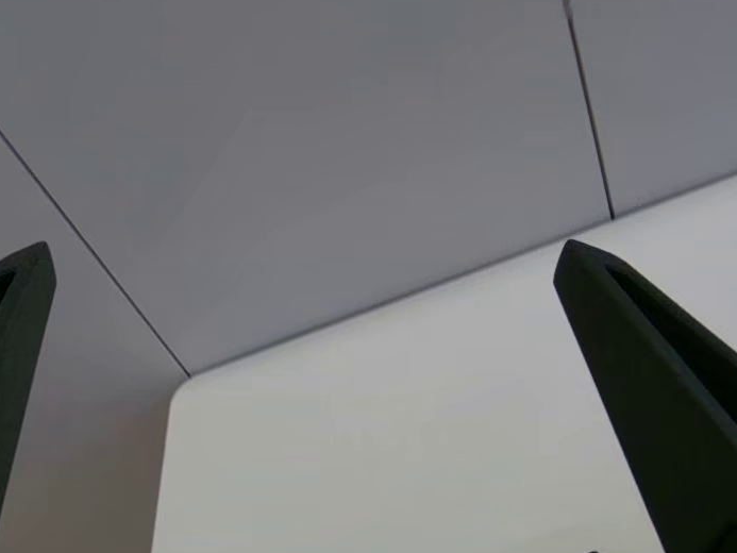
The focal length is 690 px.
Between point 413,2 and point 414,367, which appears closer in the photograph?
point 413,2

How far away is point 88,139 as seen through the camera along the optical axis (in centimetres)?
47.4

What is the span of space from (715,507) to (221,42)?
0.431m

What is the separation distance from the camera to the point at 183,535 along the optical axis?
50.8cm

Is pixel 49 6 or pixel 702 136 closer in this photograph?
pixel 49 6

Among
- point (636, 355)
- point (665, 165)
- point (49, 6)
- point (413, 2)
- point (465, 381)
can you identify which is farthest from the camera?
point (665, 165)

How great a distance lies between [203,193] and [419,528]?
285mm

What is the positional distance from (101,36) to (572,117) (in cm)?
34.3

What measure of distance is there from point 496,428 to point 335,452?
11.9 centimetres

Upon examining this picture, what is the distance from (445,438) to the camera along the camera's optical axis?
0.496 m

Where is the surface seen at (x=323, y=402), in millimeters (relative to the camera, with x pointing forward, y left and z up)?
(561, 38, -103)

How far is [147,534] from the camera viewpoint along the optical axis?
77.8 cm

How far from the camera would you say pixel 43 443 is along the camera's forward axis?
65.9 centimetres

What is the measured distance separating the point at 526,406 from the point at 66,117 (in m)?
0.380

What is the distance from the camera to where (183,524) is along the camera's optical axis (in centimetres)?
51.5

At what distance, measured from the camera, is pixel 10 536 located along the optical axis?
2.471 feet

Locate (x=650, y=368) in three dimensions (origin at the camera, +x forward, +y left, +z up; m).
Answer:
(0.100, -0.038, -0.013)

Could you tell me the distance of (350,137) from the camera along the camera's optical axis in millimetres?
514

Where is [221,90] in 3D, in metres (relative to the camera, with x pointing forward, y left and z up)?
(0.472, 0.103, 0.130)

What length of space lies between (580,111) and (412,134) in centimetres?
12.4

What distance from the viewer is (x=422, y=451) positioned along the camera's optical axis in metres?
0.492

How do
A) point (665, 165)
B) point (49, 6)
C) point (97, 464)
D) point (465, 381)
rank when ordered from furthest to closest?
point (97, 464) → point (665, 165) → point (465, 381) → point (49, 6)
